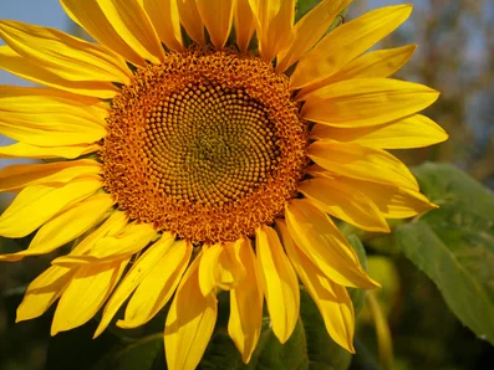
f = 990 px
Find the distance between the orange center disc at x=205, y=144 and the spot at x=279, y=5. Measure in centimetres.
8.9
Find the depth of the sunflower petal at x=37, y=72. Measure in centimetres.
42.2
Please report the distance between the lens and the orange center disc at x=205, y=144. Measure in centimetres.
46.1
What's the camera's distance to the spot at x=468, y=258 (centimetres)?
44.3
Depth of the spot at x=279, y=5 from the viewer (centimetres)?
39.9
